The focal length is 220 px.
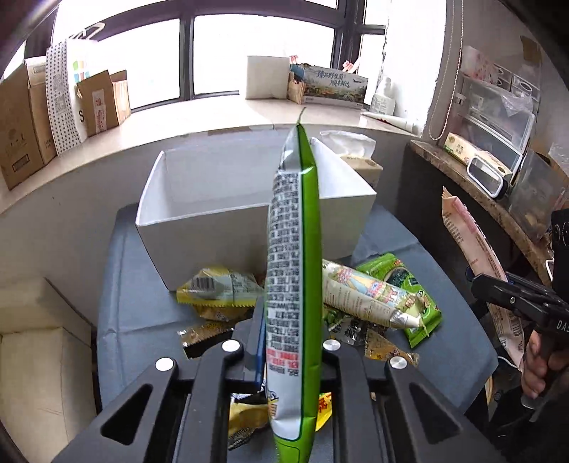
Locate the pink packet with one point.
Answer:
(477, 256)

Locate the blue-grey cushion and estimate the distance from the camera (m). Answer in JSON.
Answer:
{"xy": [139, 285], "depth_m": 0.271}

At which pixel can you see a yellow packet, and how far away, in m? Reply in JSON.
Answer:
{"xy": [221, 289], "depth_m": 0.208}

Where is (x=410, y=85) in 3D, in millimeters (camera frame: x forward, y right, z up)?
(523, 471, 583)

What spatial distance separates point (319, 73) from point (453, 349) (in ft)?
2.842

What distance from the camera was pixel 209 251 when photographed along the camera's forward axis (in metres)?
0.241

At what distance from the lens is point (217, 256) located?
0.251 metres

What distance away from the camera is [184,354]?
21.6cm

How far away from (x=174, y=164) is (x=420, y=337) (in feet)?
1.575

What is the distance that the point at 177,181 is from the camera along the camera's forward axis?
36.1 cm

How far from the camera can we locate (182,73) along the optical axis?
610 mm

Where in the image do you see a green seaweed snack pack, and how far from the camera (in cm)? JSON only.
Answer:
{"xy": [293, 270], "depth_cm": 6.3}

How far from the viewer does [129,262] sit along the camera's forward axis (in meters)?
0.296

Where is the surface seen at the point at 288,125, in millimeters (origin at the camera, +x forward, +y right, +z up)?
(430, 18, 267)

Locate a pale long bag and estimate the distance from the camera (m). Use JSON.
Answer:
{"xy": [366, 295], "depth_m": 0.191}

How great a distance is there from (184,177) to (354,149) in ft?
1.150

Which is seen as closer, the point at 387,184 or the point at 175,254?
the point at 175,254

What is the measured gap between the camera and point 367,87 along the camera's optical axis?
73.3 cm

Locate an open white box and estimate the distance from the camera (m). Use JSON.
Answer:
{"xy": [213, 199], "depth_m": 0.406}

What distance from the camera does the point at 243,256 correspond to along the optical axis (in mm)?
265

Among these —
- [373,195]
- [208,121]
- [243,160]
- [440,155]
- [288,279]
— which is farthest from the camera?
[440,155]

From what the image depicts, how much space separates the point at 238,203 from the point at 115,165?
10.97 inches
